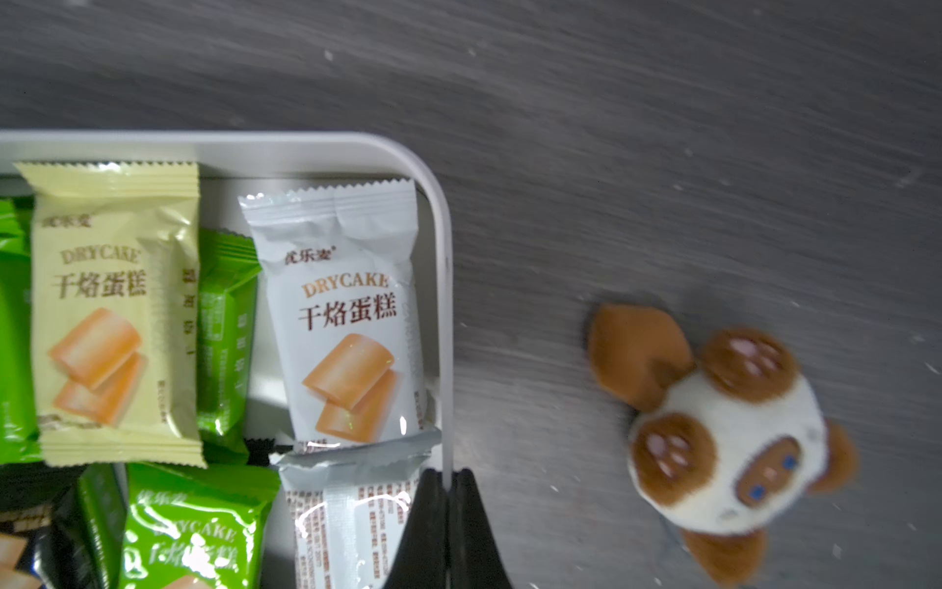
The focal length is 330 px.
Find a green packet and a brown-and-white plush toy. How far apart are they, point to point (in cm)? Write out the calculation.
Green packet: at (197, 512), depth ≈ 11.1 cm
Brown-and-white plush toy: at (734, 442), depth ≈ 12.0 cm
Gap in the image plane ≈ 18.8 cm
Depth gap = 12.0 - 11.1 = 0.9 cm
Straight-line distance = √(gap in the image plane² + depth gap²) = √(18.8² + 0.9²) = 18.8 cm
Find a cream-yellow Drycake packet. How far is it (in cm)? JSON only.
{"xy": [116, 256], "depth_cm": 9.7}
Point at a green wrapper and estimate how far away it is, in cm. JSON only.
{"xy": [99, 494], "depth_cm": 11.4}
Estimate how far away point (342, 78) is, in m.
0.128
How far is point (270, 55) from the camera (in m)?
0.126
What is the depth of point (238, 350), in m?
0.116
